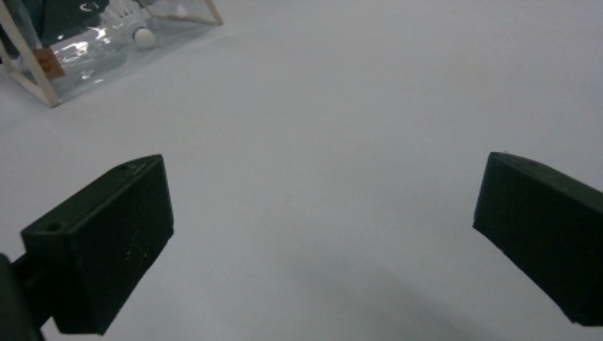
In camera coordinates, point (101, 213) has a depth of 6 cm.
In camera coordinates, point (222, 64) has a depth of 34 cm.
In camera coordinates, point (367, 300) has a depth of 13 cm.
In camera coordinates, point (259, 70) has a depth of 32 cm.
